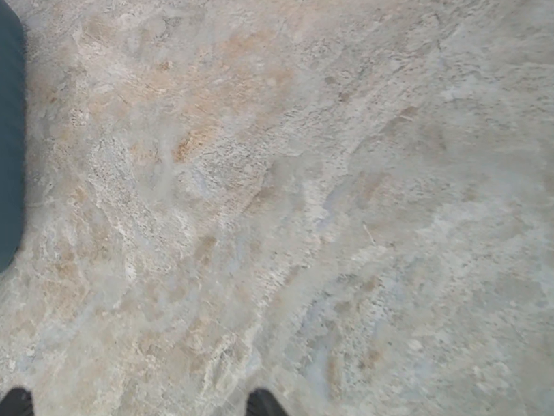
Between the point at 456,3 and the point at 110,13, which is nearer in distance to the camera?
the point at 456,3

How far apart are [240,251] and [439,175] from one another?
112 mm

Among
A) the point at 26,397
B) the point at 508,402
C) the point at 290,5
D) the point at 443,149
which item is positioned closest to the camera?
the point at 26,397

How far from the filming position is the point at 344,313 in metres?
0.27

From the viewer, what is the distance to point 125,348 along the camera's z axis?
0.911 feet

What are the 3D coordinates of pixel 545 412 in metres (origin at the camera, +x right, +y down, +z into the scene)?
(0.110, 0.080, 0.254)

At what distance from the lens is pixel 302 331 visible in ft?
0.89

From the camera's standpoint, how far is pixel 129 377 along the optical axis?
0.900ft

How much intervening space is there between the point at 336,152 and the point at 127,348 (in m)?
0.17

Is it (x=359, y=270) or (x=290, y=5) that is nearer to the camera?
(x=359, y=270)

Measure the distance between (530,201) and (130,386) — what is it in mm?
230

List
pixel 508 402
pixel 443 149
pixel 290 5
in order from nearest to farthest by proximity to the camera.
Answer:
pixel 508 402 < pixel 443 149 < pixel 290 5

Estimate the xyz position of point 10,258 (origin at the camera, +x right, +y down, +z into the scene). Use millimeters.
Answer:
(-182, 35, 288)

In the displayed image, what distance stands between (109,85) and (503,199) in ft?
0.80

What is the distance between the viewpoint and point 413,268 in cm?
27.1

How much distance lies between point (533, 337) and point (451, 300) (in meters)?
0.03

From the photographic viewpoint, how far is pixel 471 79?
287 millimetres

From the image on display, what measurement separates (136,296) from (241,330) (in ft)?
0.22

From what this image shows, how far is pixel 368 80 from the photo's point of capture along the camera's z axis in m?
0.29

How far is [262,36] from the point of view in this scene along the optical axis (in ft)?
1.01

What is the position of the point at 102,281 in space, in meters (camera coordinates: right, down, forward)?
(-0.113, 0.046, 0.287)

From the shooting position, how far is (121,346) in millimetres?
278

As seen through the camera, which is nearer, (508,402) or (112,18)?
(508,402)
